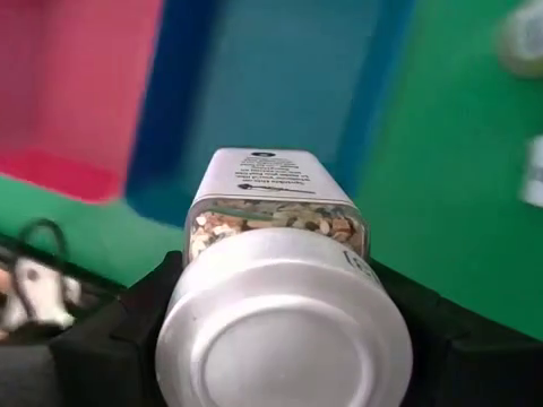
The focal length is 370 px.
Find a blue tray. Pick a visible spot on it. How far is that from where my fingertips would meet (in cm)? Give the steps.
Where the fingertips would meet: pixel (263, 271), depth ~ 11.0 cm
Blue tray: pixel (273, 67), depth ~ 25.2 cm
Ahead = object depth - fingertip depth = 25.2 - 11.0 = 14.2 cm
Right of the fingertips ~ 2.0 cm
Down from the fingertips ~ -11.6 cm
Distance = sqrt(ahead**2 + right**2 + down**2) = sqrt(14.2**2 + 2.0**2 + (-11.6)**2) = 18.4 cm
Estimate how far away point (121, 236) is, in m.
0.291
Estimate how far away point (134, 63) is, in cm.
26.6
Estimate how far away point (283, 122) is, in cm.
25.8
